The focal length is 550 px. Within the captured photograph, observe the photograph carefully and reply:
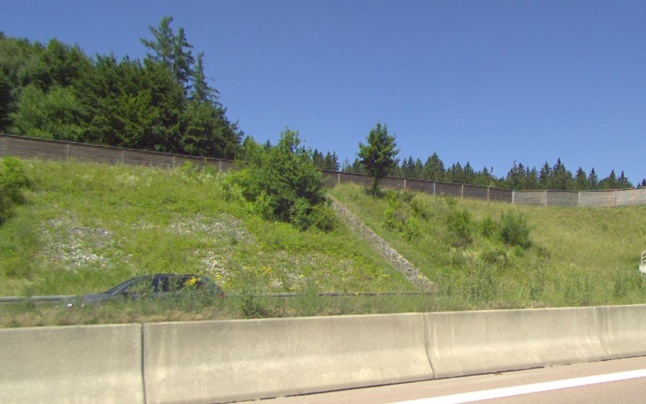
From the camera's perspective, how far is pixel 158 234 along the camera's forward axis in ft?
109

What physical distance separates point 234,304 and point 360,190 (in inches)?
1759

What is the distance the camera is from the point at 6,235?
28348mm

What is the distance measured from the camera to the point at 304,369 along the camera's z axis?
6.14m

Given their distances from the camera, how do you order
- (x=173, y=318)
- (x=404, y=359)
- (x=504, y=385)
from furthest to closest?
(x=404, y=359) > (x=504, y=385) > (x=173, y=318)

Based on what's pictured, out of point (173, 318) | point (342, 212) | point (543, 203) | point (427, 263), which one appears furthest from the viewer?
point (543, 203)

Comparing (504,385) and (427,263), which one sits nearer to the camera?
(504,385)

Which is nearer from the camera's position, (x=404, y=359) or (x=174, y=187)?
(x=404, y=359)

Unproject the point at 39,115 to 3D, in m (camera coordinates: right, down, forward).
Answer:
(-26.84, -7.77, 55.35)

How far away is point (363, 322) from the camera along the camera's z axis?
262 inches

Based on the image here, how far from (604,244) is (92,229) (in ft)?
153

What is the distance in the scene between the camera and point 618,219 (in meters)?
58.6

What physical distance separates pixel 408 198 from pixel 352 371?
4435cm

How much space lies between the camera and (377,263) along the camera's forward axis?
35609mm

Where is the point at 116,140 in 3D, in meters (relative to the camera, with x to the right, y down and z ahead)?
(-20.11, -5.70, 56.25)

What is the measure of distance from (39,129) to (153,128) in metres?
9.97

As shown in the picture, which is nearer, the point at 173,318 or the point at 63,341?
the point at 63,341

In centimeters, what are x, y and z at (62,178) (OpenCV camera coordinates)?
(-1712, -137, 3782)

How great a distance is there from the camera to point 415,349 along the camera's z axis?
22.7 ft

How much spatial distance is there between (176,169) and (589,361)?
39472 mm

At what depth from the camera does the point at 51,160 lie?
40.3 m

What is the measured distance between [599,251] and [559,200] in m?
15.2

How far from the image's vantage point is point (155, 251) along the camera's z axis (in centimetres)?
3088
